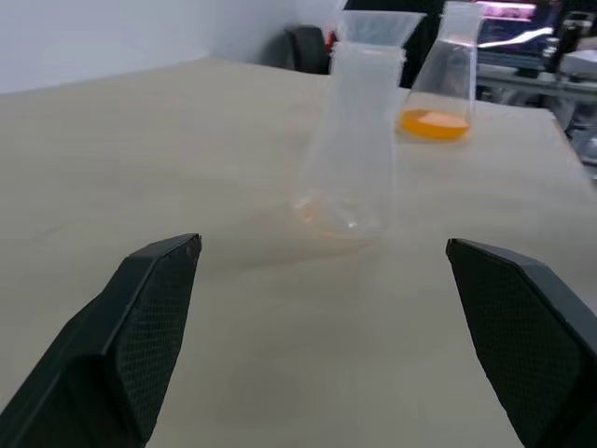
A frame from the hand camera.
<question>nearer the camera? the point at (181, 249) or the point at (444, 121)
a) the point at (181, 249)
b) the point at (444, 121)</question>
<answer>a)</answer>
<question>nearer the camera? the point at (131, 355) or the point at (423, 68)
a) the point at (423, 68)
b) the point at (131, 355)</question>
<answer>b)</answer>
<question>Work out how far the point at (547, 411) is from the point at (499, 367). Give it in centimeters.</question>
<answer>1.2 centimeters</answer>
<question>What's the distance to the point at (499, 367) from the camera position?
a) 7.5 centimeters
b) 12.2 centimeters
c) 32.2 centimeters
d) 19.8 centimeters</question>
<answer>a)</answer>
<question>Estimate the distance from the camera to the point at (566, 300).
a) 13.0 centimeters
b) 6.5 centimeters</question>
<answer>b)</answer>
